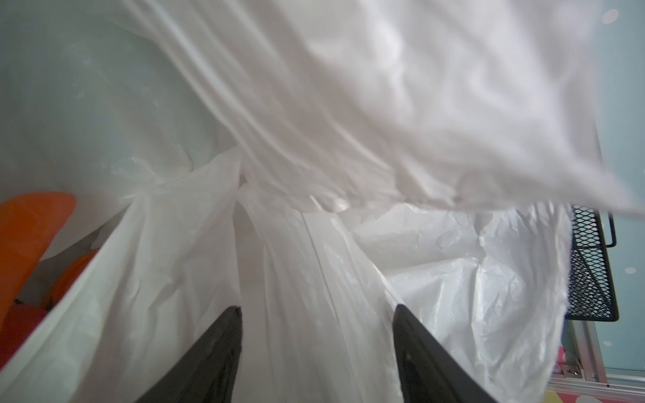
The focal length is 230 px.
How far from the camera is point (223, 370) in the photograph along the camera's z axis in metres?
0.080

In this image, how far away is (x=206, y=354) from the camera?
6.8 cm

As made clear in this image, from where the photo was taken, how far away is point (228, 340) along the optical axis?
8.1 cm

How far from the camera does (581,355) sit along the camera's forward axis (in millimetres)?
454

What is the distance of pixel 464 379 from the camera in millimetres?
58

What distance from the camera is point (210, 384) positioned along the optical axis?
71mm

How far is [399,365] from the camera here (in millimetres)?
87

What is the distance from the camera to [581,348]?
0.449 metres

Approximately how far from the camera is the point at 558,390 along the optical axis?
0.486 metres
